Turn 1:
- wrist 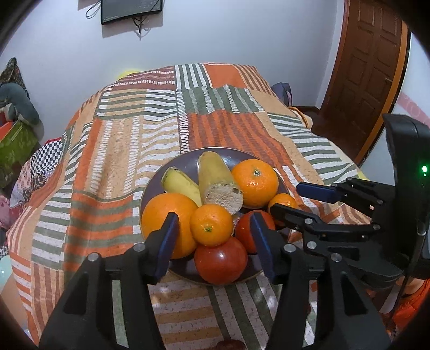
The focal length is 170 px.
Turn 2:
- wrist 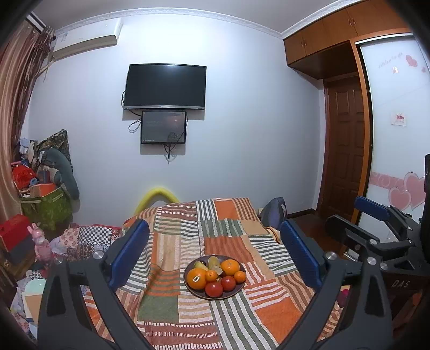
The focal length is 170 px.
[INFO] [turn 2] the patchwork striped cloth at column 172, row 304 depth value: 32.9 cm
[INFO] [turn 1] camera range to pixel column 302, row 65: 128.6 cm
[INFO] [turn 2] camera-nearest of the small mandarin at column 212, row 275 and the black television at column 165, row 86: The small mandarin
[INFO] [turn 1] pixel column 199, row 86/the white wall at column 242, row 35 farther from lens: The white wall at column 242, row 35
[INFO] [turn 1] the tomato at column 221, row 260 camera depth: 12.4 cm
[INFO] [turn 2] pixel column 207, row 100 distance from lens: 145.2 cm
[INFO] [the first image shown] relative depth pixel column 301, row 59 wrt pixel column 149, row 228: 108.5 cm
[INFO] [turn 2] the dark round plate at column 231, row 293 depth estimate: 37.3 cm
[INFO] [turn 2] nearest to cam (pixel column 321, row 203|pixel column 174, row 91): Pixel column 174, row 91
